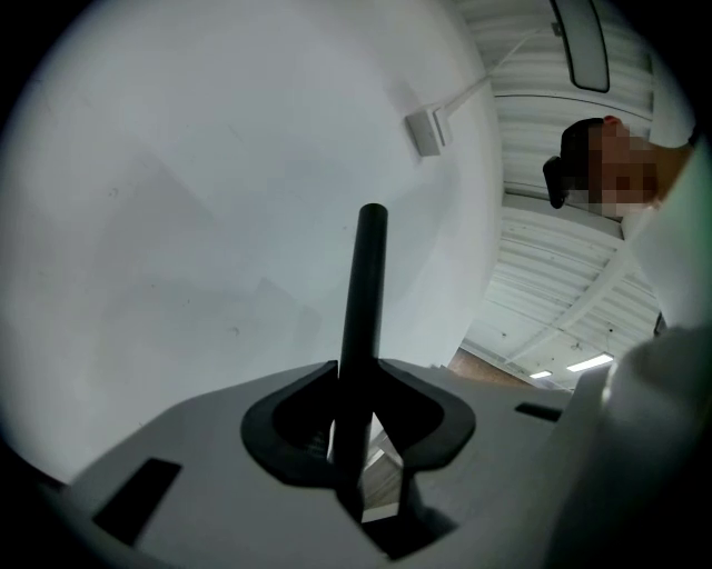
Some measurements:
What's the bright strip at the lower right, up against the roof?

It's a lit ceiling light.

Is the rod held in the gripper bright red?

No, it's black.

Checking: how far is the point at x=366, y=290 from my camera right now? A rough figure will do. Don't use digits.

ten centimetres

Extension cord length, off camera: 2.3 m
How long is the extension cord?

The extension cord is 2.3 m long.

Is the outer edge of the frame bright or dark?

Dark, heavily vignetted corners

